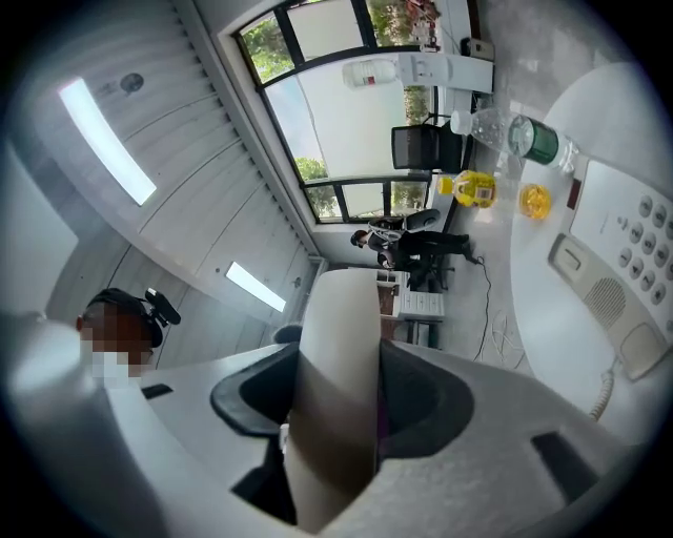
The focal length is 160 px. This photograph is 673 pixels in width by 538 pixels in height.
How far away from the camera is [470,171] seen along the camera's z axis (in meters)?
0.20

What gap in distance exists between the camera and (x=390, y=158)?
6.617 ft

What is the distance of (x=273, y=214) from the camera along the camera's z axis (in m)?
2.64

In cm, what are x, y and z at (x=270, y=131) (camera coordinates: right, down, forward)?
(-99.9, -196.8, 182.4)

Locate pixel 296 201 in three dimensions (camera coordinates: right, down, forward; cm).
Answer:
(-77.8, -116.8, 274.0)

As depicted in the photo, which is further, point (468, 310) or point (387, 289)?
point (387, 289)

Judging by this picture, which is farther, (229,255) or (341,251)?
(341,251)

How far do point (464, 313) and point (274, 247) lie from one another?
309.4 cm

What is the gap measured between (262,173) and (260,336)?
2744 millimetres

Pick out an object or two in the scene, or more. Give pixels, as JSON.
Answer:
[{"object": "cream handset", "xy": [337, 400]}]

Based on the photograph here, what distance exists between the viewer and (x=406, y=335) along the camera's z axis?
2.74 meters

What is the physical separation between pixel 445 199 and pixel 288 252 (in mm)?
2955

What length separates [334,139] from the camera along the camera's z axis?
77.24 inches

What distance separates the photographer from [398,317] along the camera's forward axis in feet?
9.05

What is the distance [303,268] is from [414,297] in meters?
2.55

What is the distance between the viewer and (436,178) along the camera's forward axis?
1.79 metres

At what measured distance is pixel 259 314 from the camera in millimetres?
2180
